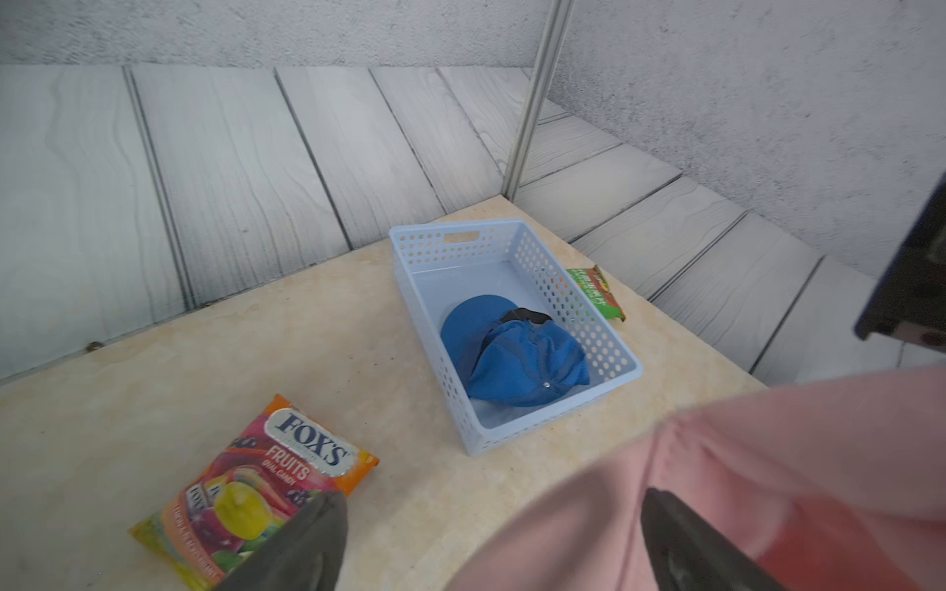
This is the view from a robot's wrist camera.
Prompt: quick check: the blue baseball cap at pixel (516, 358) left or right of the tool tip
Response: Looks like right.

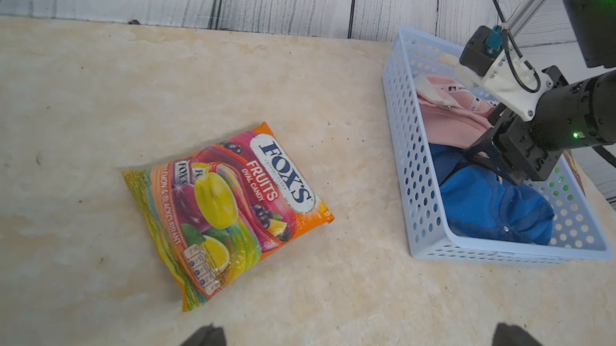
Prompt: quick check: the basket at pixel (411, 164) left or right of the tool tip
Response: Looks like right.

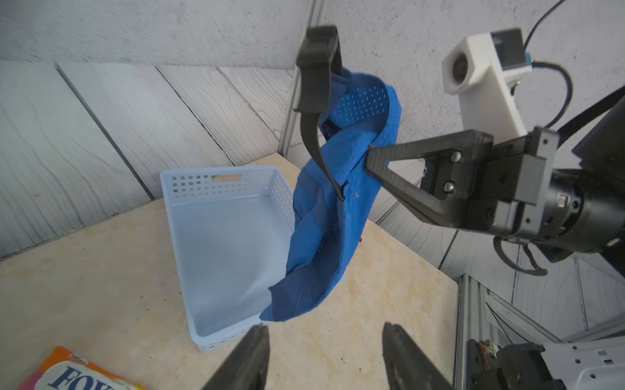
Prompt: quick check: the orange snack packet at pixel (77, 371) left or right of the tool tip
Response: Looks like left.

